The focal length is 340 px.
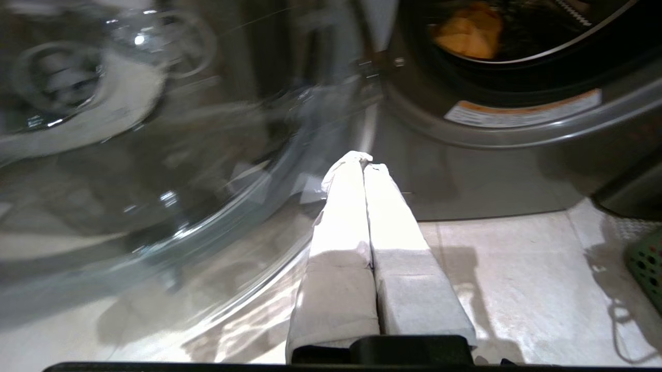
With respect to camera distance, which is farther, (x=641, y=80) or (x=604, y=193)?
(x=604, y=193)

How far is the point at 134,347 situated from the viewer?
66.4cm

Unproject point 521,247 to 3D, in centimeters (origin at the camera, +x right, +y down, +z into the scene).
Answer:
(44.6, 13.6, 78.9)

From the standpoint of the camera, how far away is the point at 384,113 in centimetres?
50.5

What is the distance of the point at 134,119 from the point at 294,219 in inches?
16.59

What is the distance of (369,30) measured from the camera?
0.39 metres

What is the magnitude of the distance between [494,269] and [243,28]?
0.70m

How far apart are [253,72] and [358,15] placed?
16.4 centimetres

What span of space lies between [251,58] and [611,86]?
54.5cm

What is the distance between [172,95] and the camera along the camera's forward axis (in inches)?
18.36

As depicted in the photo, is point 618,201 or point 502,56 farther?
point 618,201

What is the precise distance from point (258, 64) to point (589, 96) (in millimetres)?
514

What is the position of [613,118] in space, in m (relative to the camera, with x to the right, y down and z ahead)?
(0.457, -0.116, 0.542)

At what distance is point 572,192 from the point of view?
730 millimetres

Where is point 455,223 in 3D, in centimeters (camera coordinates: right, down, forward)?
(30.1, 8.2, 81.9)

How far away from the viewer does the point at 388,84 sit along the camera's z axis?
46.9 cm

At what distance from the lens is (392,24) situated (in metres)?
0.40

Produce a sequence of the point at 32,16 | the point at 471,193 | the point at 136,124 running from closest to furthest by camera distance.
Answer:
the point at 32,16 → the point at 136,124 → the point at 471,193

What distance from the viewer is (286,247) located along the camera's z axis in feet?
2.56

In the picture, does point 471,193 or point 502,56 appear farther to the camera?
point 471,193

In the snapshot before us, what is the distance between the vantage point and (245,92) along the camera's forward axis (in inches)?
19.22

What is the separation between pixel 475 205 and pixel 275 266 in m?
0.47

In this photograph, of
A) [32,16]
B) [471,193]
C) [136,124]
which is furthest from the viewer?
[471,193]
